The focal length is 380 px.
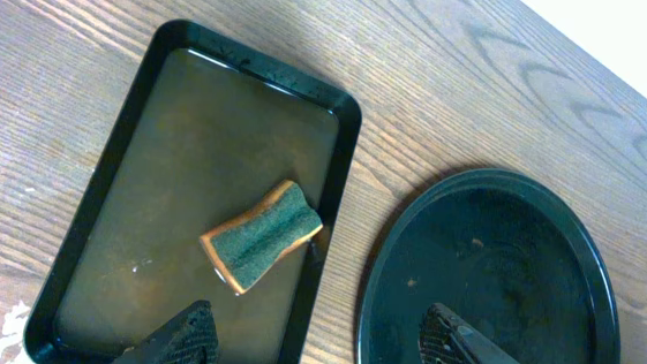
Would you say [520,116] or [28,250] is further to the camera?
[520,116]

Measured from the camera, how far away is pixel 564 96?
1.729 feet

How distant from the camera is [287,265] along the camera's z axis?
0.338 meters

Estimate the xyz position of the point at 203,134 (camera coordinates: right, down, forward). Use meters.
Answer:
(-0.106, -0.042, 0.329)

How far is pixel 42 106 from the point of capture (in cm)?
28.8

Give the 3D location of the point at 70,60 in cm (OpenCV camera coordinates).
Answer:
(-20.6, -9.9, 30.2)

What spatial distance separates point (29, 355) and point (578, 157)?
0.625m

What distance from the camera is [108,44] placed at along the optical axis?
315mm

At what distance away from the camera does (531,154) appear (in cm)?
48.3

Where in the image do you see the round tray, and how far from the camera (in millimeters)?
(501, 268), 429 millimeters

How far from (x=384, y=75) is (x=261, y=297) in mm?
267

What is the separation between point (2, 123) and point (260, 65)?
20.4 cm

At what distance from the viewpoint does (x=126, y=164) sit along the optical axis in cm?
30.1

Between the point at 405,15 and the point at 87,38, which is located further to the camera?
the point at 405,15

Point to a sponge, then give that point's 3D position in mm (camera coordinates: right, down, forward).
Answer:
[263, 237], at (-50, 47, 311)

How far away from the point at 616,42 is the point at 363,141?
428 mm

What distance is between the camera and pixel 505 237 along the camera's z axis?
438 mm

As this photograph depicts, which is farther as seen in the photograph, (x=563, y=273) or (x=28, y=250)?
(x=563, y=273)

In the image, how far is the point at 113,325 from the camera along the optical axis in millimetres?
280
